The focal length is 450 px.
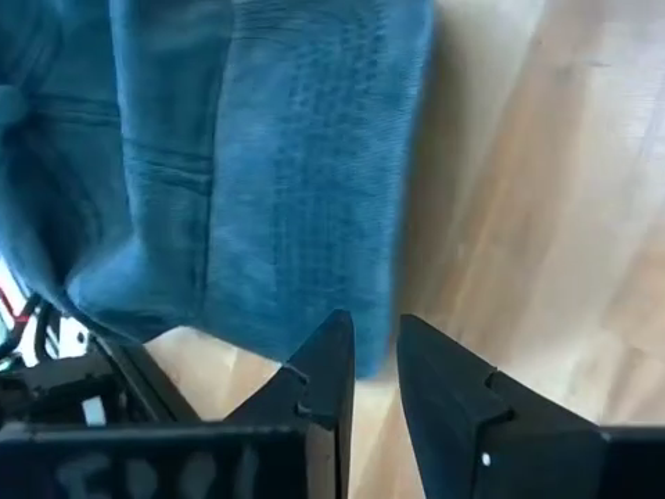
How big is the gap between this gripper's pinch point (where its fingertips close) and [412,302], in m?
0.049

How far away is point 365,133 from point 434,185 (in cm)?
3.2

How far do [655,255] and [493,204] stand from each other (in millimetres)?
43

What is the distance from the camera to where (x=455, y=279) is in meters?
0.144

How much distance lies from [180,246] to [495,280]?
0.107 meters

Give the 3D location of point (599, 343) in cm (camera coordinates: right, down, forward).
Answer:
(7.0, 2.5, 11.6)

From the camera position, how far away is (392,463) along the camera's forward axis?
16.6cm

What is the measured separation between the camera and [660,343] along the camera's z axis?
0.350 ft

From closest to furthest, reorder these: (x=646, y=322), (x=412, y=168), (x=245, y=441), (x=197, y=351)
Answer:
(x=245, y=441), (x=646, y=322), (x=412, y=168), (x=197, y=351)

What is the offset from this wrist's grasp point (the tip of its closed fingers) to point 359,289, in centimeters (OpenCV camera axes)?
(-0.3, -0.8, 3.2)

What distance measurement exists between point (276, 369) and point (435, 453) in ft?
0.471

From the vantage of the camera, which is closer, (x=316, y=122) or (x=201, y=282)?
(x=316, y=122)

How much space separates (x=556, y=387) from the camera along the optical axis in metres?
0.124

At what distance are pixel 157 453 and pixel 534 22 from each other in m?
0.136

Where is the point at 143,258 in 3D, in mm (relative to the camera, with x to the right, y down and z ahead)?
(-68, 3, 161)

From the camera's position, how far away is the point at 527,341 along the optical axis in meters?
0.129

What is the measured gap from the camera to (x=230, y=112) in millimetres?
149

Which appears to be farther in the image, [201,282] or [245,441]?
[201,282]

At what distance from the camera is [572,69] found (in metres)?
0.116

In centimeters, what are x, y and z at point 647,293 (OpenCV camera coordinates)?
(7.7, 1.1, 10.8)

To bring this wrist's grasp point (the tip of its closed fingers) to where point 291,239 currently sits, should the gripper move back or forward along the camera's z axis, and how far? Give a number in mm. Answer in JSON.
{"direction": "forward", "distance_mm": 37}

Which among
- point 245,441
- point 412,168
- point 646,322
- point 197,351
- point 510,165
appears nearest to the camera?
point 245,441

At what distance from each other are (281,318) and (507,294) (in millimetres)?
74

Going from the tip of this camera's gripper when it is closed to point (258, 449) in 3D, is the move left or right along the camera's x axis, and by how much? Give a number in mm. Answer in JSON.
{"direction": "left", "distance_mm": 17}

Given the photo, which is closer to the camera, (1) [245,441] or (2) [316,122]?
(1) [245,441]

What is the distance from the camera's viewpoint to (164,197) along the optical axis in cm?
15.8

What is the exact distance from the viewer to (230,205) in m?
0.154
